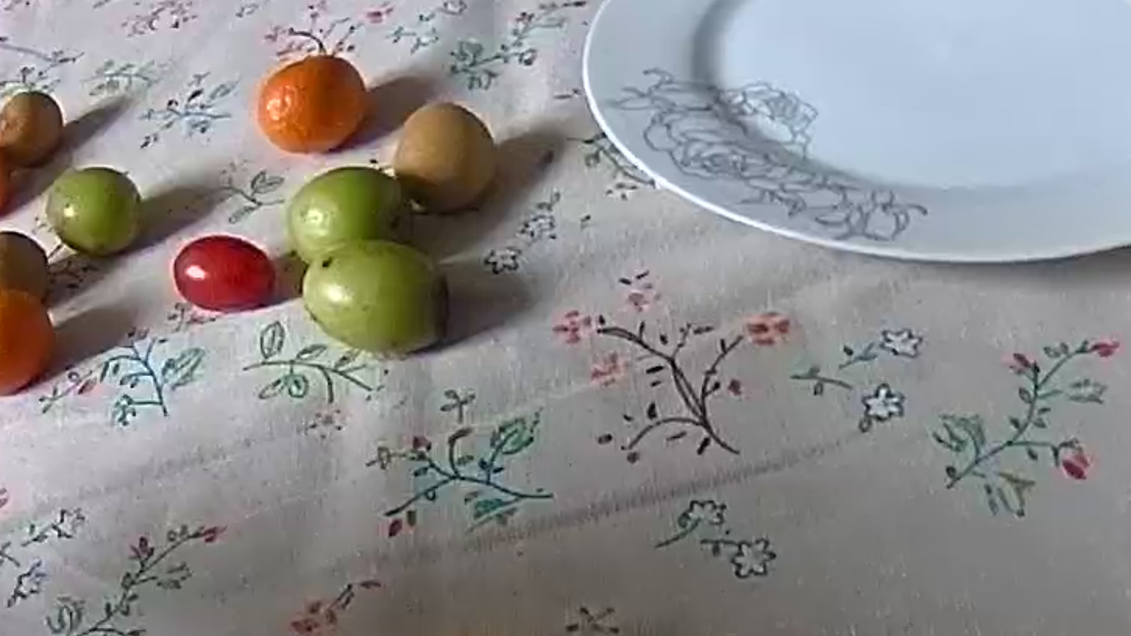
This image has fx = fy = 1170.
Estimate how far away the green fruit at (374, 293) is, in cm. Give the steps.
True size ≈ 2.6 cm
Endpoints: (374, 240), (374, 351)
Apparent size = 351 - 240 = 111 px
Depth = focal length * true size / apparent size = 1170 * 2.6 / 111 = 27.4 cm
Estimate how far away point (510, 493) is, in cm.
24.5
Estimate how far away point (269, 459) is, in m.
0.27
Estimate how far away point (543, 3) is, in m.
0.37
